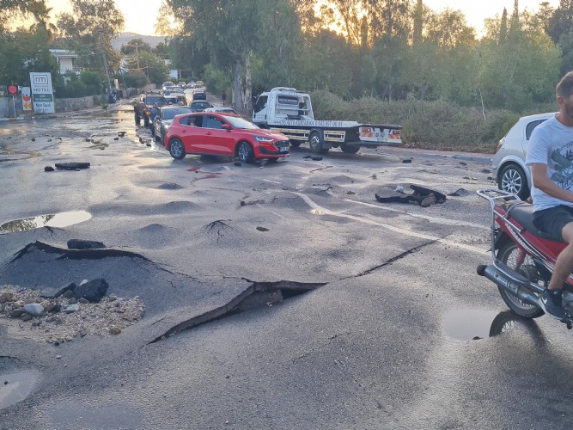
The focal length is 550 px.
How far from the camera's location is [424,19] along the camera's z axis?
46.6 metres

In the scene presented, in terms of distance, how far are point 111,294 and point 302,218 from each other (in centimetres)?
429

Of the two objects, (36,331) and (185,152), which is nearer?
(36,331)

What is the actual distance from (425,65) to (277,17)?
52.7 ft

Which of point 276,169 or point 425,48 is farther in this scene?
point 425,48

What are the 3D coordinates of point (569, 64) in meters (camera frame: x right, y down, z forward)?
(31.85, -16.85, 60.40)

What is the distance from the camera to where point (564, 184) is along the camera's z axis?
14.6 feet

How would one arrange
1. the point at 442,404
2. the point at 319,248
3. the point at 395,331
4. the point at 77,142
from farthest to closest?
the point at 77,142, the point at 319,248, the point at 395,331, the point at 442,404

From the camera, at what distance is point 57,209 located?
10.6m

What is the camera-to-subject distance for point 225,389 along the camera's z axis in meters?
4.01

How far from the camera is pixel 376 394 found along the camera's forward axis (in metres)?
3.87

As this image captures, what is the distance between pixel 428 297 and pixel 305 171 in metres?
10.5

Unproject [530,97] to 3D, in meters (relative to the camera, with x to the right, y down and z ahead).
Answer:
(23.58, -11.34, 52.12)

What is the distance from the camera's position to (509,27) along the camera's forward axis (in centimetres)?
5098

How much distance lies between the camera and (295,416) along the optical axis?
142 inches

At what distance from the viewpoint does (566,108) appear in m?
4.26

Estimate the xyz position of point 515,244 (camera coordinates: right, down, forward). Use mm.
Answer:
(2162, 279, 5089)

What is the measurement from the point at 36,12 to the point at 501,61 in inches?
1776

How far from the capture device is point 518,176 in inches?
431

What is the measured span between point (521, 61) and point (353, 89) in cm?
1618

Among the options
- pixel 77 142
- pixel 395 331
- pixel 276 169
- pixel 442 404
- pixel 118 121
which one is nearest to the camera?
pixel 442 404

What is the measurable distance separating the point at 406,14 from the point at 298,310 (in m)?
45.8

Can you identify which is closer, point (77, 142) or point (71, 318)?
point (71, 318)
